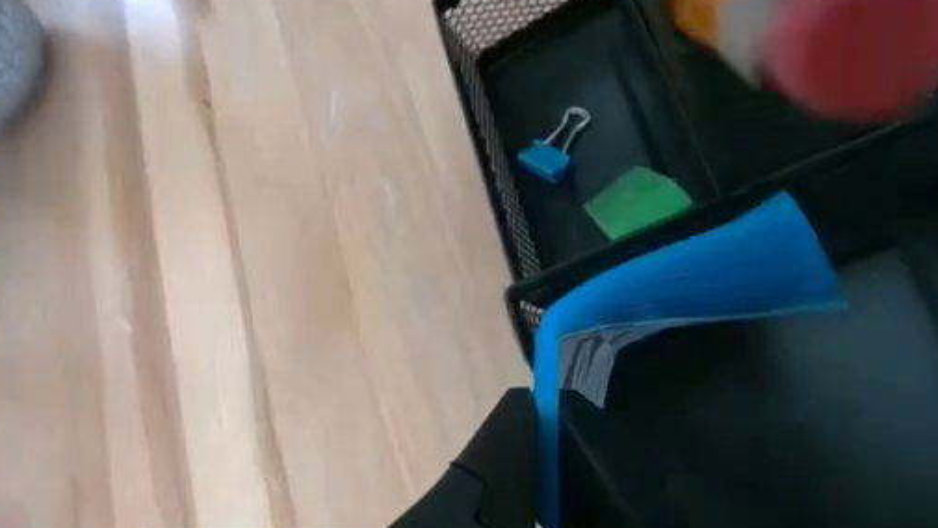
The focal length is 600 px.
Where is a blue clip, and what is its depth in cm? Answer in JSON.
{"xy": [545, 158], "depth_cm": 19.0}
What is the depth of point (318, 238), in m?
0.23
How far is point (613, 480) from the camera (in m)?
0.07
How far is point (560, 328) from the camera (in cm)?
11.0
